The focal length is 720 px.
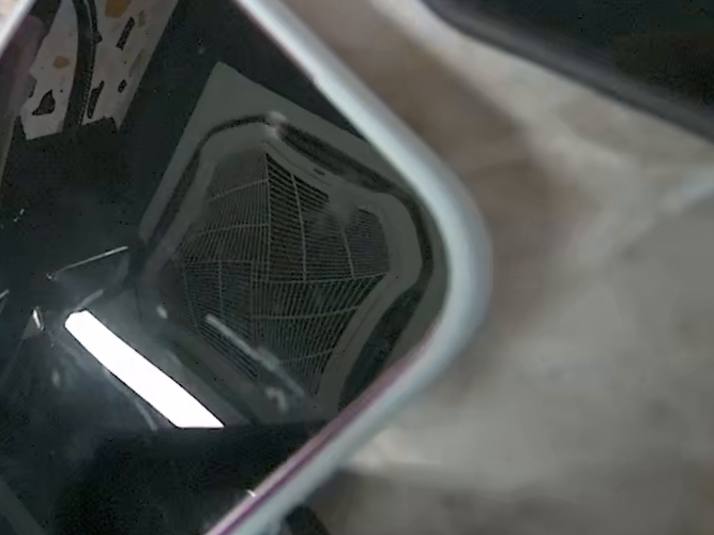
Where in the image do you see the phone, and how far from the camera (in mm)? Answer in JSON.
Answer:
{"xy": [49, 279], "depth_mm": 103}

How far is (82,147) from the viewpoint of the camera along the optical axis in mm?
99

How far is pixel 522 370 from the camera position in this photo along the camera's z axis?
0.093 metres

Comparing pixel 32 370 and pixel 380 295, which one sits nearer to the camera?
pixel 380 295

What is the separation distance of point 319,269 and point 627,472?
0.036 metres

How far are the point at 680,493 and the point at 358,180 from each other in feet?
0.137

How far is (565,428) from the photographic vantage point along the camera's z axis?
9.2cm

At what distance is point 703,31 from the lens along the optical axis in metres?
0.074

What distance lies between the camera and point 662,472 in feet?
0.295

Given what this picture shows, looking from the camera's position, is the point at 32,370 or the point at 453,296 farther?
the point at 32,370

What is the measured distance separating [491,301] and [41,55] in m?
0.069

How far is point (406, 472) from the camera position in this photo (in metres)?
0.099

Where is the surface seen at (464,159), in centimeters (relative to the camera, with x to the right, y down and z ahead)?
(1.1, -1.2, 9.1)

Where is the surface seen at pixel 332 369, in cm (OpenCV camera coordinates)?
(-0.4, 1.0, 8.7)

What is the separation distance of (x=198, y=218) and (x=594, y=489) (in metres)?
0.050

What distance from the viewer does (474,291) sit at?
8.5 centimetres

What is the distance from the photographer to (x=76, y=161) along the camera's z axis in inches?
3.92
